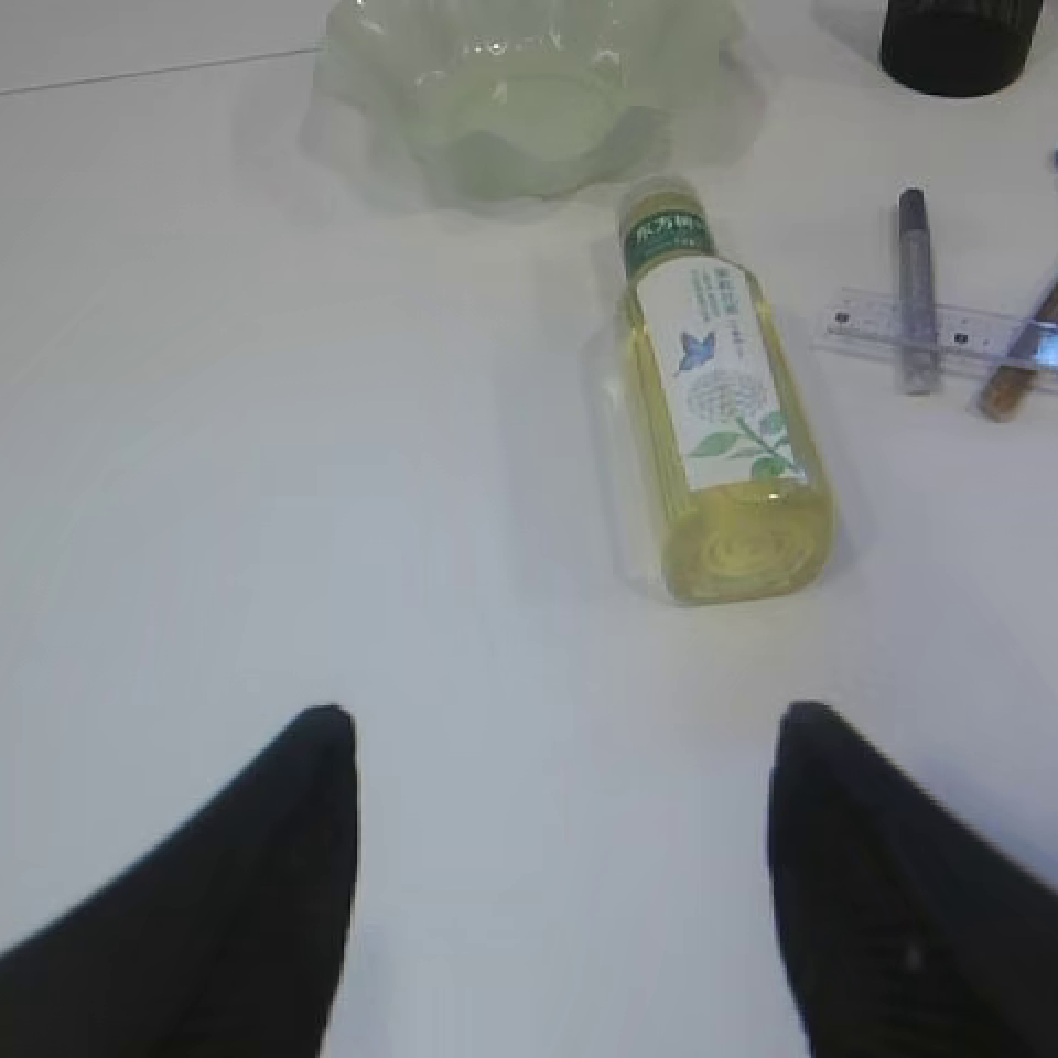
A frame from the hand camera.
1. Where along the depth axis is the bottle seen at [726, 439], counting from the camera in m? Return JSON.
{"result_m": 0.383}
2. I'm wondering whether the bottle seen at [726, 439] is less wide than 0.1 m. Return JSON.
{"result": true}
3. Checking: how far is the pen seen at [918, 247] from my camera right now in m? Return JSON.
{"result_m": 0.513}
